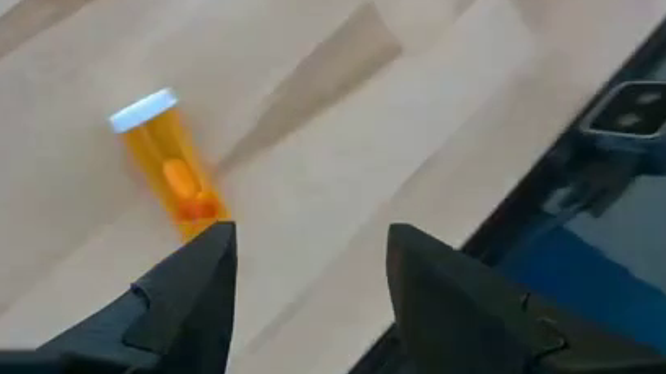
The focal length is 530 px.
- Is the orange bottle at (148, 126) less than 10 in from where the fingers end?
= Yes.
